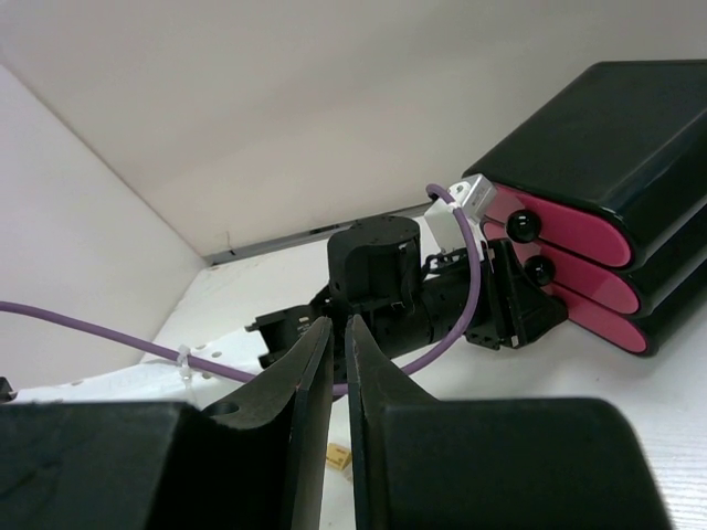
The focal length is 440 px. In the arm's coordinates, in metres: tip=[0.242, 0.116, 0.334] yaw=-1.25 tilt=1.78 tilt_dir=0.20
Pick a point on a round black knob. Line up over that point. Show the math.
Round black knob: at (524, 225)
Going straight down, the gripper lands at: (477, 496)
Gap right in the picture ≈ 0.088 m
Gap up in the picture ≈ 0.208 m
Picture right, in the arm's axes = (cos(yaw), sin(yaw)) = (cos(-1.25), sin(-1.25)) = (0.315, -0.949)
Picture up, in the arm's axes = (-sin(yaw), cos(yaw)) = (0.949, 0.315)
Move = gap right × picture right + gap up × picture up = 0.088 × (0.315, -0.949) + 0.208 × (0.949, 0.315) = (0.225, -0.018) m
Target = tip + move = (0.242, 0.116) + (0.225, -0.018) = (0.467, 0.098) m
Length of the move = √(0.225² + (-0.018)²) = 0.226 m
Lined up before the move (within 0.02 m)? 0.226 ≥ 0.02, so no
